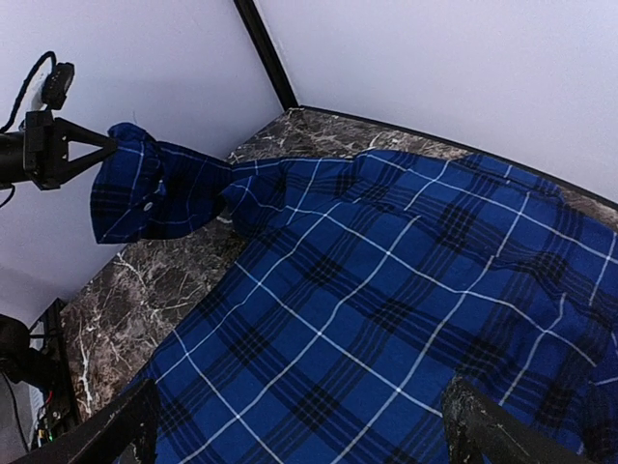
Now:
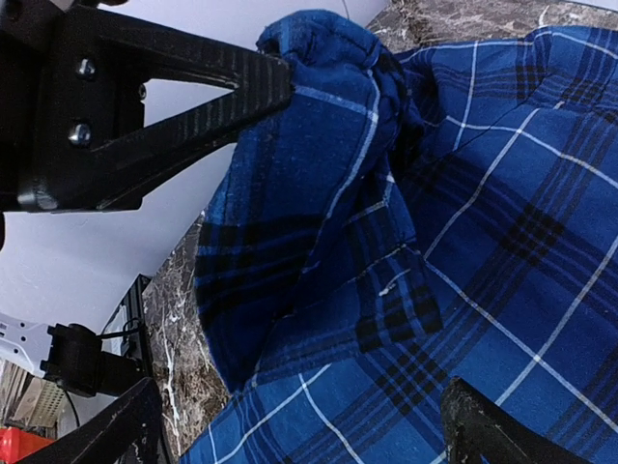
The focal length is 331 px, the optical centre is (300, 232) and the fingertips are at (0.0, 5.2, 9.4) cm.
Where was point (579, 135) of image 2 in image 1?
[358, 218]
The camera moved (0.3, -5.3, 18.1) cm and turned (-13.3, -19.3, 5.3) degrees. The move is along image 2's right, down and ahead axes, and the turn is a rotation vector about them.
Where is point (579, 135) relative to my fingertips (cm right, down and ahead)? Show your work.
Match in image 1: (358, 218)
Lens distortion: too large to triangulate
Depth ≈ 16.4 cm
Right of the camera ≈ 19.2 cm
Down from the camera ≈ -6.6 cm
From the fingertips = (right, down, depth) - fingertips = (19.2, -6.6, 16.4) - (0.0, 5.2, 9.4) = (19.2, -11.8, 7.0) cm
Is that point where the fingertips would close? no
